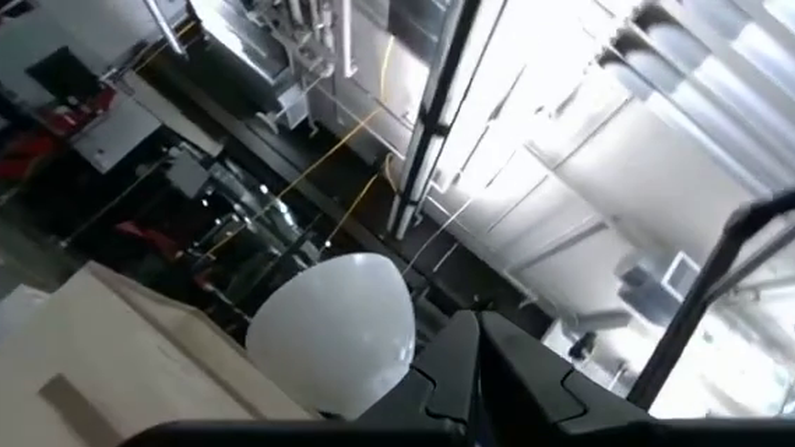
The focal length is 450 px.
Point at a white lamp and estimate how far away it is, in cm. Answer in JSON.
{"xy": [331, 327], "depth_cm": 30.1}
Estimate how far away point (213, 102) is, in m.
5.217
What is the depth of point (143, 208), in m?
4.831
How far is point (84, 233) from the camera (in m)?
4.720
